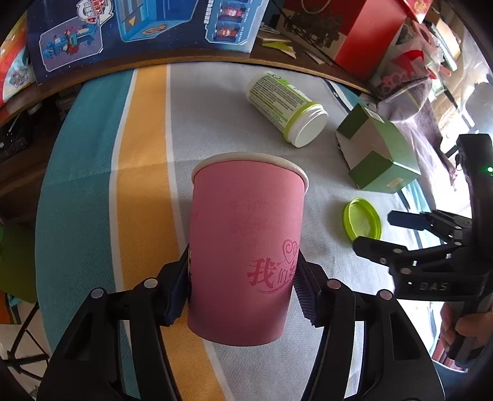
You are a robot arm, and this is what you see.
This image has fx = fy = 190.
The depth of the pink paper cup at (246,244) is 76 mm.
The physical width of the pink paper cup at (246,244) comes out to 53 mm.
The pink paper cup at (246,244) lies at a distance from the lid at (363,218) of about 167 mm.
